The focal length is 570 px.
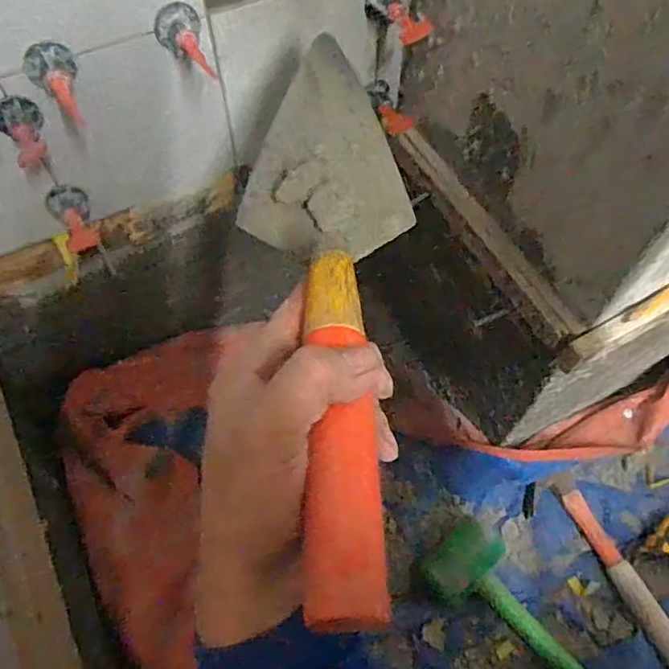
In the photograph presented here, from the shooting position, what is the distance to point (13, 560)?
395mm

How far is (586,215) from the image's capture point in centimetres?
42.0

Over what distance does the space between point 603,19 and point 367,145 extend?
15.4 centimetres

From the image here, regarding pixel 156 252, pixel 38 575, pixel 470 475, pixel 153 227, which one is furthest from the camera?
pixel 470 475

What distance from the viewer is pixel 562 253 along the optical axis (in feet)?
1.51

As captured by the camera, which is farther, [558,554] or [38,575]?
[558,554]

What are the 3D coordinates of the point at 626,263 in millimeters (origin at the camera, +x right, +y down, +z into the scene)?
(205, -50, 403)

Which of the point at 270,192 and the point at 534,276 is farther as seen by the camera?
the point at 534,276

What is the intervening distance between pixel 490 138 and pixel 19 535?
483 mm

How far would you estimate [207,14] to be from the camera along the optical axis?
415 millimetres

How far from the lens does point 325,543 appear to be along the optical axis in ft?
0.69

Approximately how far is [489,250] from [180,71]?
293 mm

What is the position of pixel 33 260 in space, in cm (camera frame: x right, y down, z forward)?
(-27.7, -6.8, 52.9)

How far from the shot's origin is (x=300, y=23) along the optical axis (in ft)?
1.50

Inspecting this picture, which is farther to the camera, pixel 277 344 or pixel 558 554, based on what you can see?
pixel 558 554

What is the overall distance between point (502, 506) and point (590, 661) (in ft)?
0.64

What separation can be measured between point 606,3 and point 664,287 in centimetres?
23.2

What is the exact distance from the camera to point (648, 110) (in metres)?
0.34

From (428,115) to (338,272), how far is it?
334mm

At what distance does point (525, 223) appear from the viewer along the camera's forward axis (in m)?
0.48

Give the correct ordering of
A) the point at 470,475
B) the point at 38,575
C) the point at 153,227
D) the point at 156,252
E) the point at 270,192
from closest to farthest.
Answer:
the point at 270,192
the point at 38,575
the point at 153,227
the point at 156,252
the point at 470,475

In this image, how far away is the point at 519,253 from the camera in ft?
1.64

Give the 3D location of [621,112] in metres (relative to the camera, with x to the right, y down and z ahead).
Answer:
(0.177, -0.137, 0.355)
